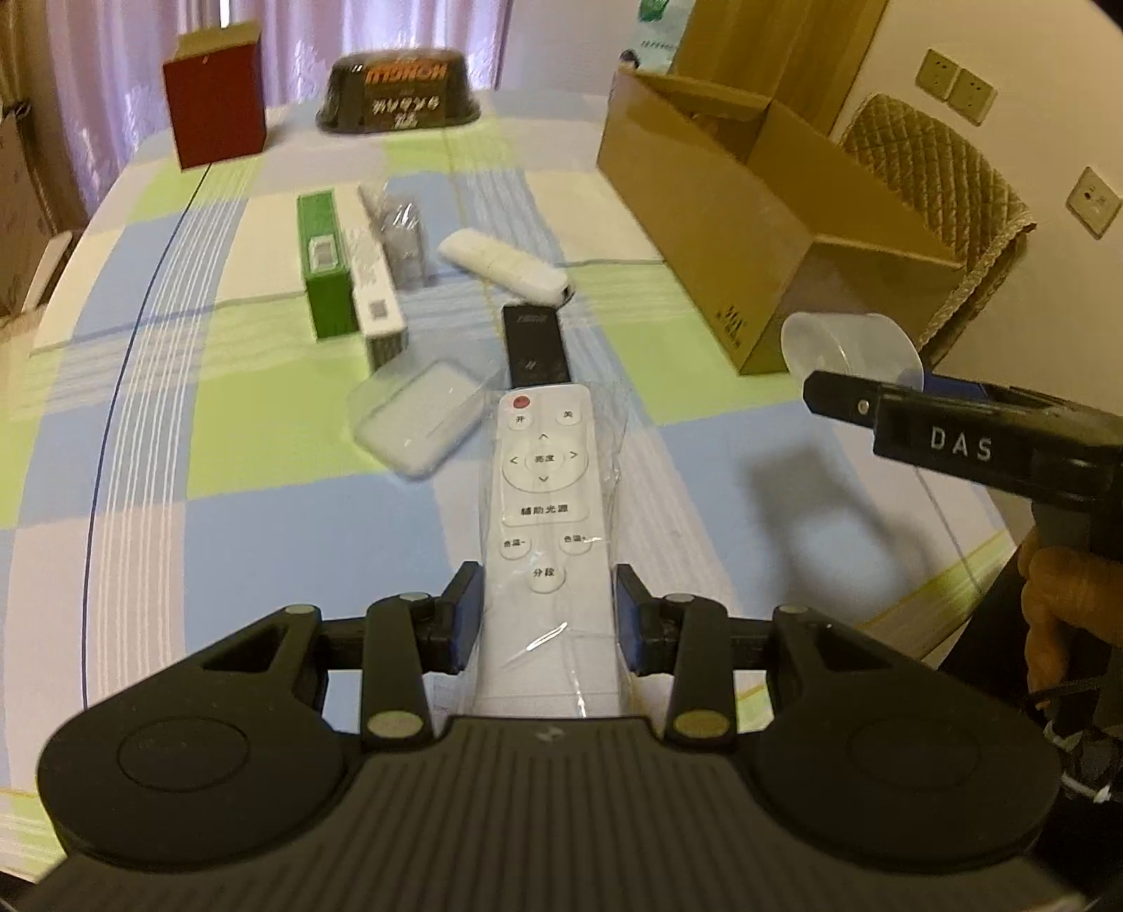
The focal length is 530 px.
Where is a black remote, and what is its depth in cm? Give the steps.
Pixel: (535, 349)
Endpoints: (507, 347), (562, 341)
Size in pixels = sqrt((562 - 507)^2 + (347 - 341)^2) = 55 px
Physical size: about 3.7 cm
Distance = focal length * physical size / size in pixels = 530 * 3.7 / 55 = 35.7 cm
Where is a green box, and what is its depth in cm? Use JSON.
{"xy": [325, 270], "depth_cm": 29.3}
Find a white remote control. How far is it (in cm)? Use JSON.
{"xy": [474, 251], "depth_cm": 38.6}
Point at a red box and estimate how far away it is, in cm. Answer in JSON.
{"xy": [212, 77], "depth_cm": 35.9}
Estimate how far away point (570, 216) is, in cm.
46.3
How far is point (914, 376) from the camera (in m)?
0.205
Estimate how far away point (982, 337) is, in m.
0.675
